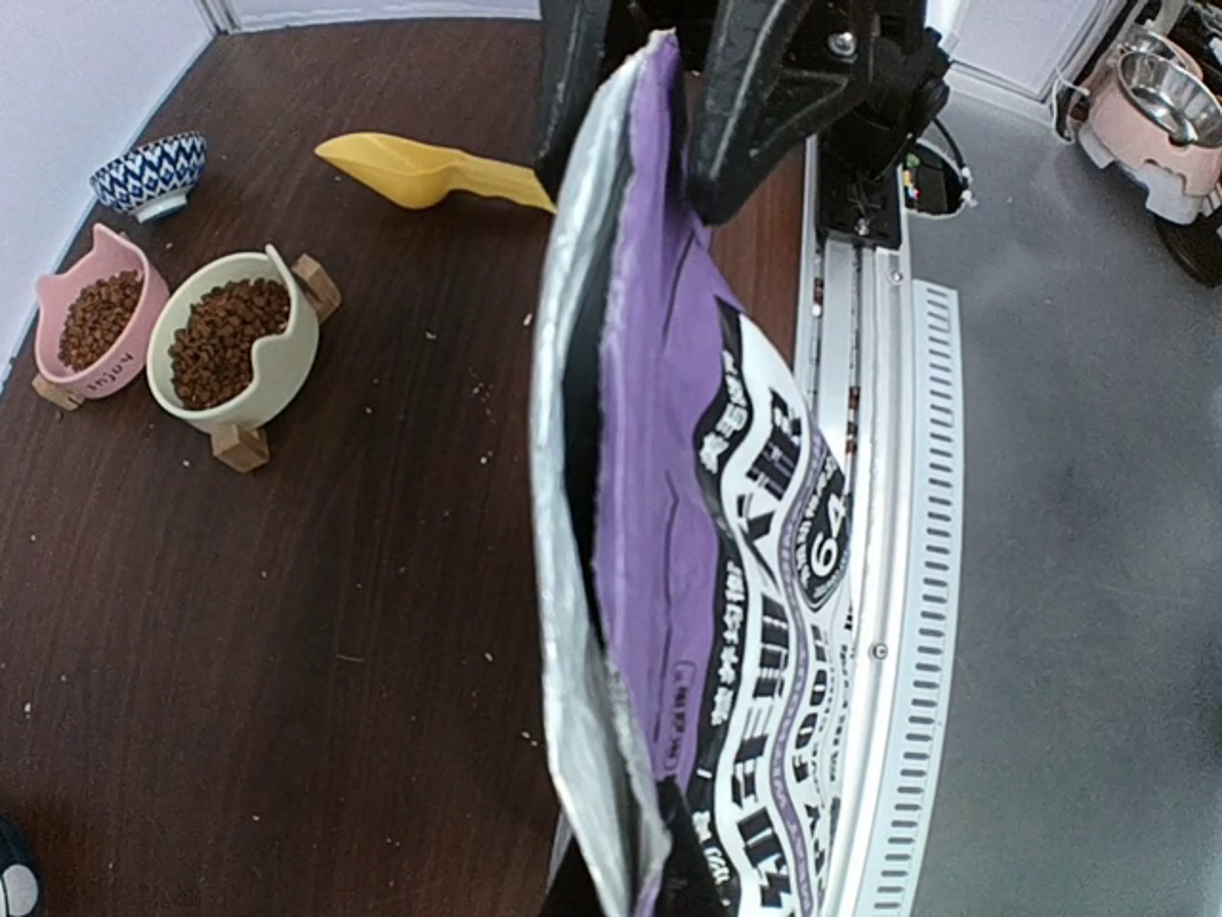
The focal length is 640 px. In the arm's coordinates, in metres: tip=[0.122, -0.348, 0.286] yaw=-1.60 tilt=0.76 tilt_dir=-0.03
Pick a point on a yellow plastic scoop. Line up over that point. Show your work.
Yellow plastic scoop: pixel (413, 172)
Where the gripper would land: (632, 728)
Offset right in the image ≈ -0.160 m
Offset up in the image ≈ 0.363 m
Image right, in the arm's axes = (cos(yaw), sin(yaw)) = (cos(-1.60), sin(-1.60)) = (-0.029, -1.000)
Image up, in the arm's axes = (-sin(yaw), cos(yaw)) = (1.000, -0.029)
Move = offset right × image right + offset up × image up = -0.160 × (-0.029, -1.000) + 0.363 × (1.000, -0.029) = (0.368, 0.149) m
New position = tip + move = (0.122, -0.348) + (0.368, 0.149) = (0.490, -0.199) m
Length of the move = √(0.368² + 0.149²) = 0.397 m
Already lined up (within 0.02 m)? 0.397 ≥ 0.02, so no
